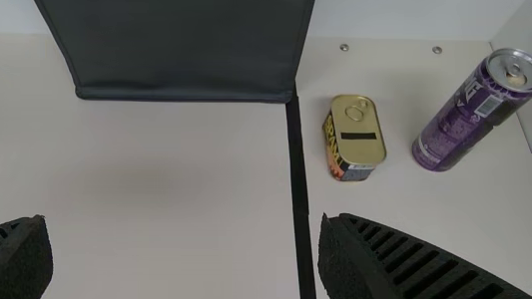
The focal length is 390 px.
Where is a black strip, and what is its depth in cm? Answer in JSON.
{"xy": [295, 142], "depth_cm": 51.4}
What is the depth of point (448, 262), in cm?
8.4
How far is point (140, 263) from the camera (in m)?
0.443
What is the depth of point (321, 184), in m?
0.488
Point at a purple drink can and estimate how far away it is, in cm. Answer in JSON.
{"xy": [497, 87], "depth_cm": 36.7}
